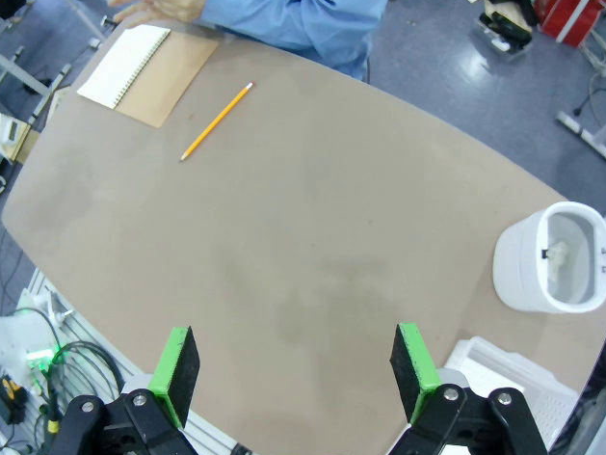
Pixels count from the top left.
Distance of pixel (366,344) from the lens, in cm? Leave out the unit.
47.1

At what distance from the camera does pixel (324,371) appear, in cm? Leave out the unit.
47.0

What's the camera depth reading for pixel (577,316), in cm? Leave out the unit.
43.2

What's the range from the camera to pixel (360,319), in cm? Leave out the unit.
47.9

